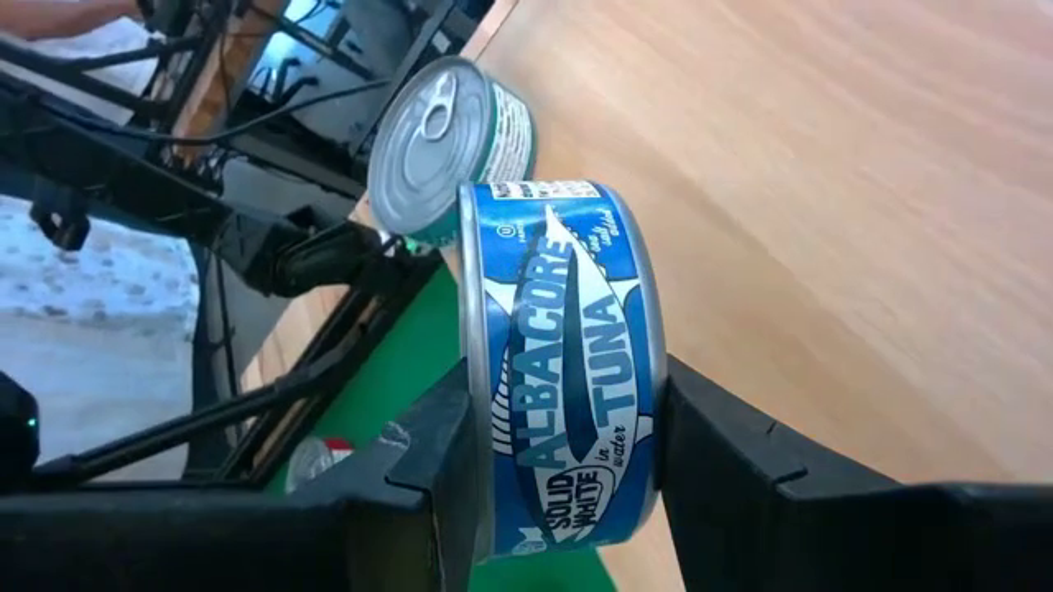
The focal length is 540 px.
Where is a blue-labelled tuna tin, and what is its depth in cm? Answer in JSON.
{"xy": [561, 318], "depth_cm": 9.0}
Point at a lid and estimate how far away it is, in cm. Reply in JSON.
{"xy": [430, 148], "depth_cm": 24.4}
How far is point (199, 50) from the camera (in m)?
1.301
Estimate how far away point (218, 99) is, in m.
1.341
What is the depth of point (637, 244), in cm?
10.0
